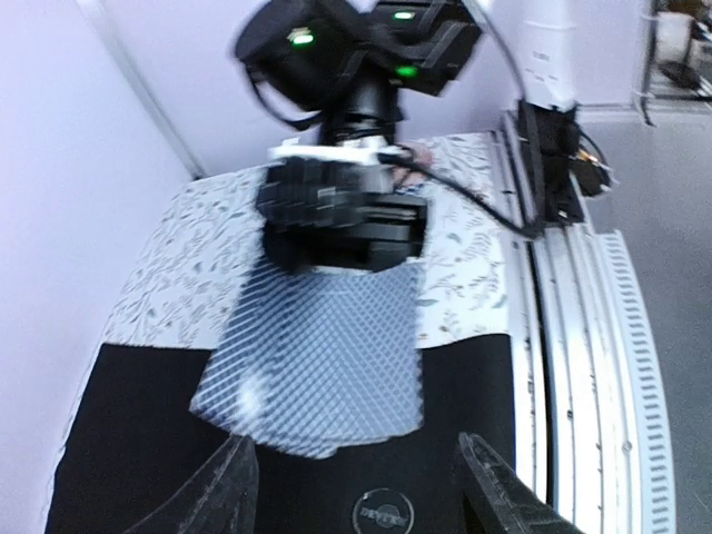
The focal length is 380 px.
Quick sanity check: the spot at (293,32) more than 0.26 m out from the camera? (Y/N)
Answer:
N
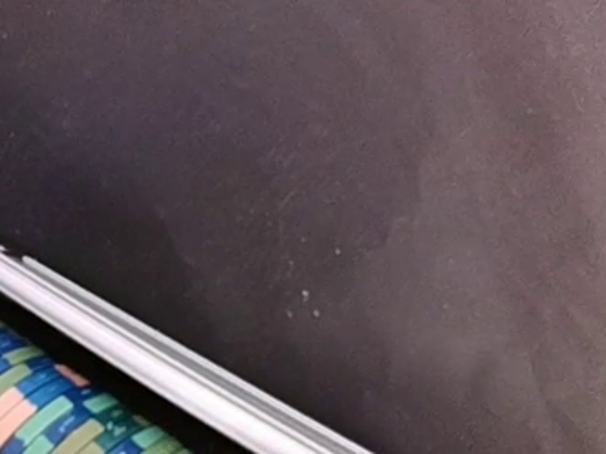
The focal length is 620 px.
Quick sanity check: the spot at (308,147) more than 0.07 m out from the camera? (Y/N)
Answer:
Y
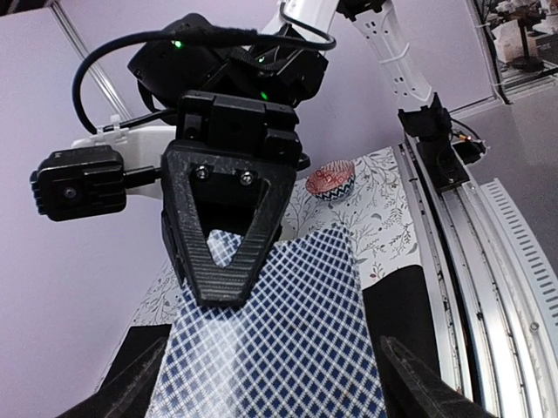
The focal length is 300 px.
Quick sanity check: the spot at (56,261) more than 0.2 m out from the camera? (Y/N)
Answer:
Y
